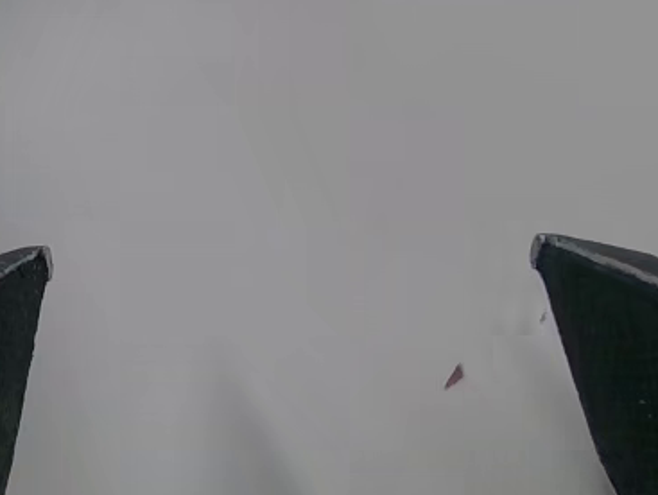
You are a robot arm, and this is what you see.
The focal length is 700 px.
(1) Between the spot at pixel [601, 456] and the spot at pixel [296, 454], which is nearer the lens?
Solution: the spot at pixel [601, 456]
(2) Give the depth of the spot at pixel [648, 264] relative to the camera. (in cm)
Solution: 8.8 centimeters
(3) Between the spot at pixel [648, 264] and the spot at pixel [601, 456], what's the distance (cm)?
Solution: 2.5 centimeters
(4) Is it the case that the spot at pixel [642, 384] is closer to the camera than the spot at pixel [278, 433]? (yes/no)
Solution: yes
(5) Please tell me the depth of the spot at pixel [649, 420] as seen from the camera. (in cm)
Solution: 8.2 centimeters
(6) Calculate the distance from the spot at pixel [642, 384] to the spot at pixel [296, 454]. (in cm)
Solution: 11.1 centimeters
